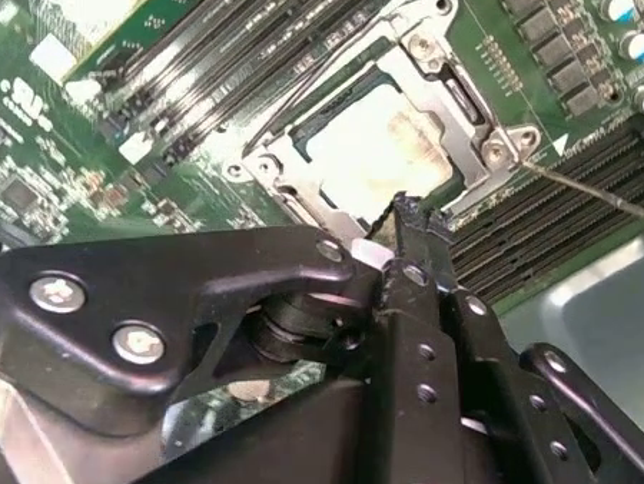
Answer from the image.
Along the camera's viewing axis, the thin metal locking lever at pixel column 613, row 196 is 21.0 centimetres out.
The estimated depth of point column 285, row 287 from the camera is 10.3 centimetres.
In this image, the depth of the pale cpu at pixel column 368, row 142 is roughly 20.1 centimetres.
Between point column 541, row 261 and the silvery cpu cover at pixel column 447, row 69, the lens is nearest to the silvery cpu cover at pixel column 447, row 69.
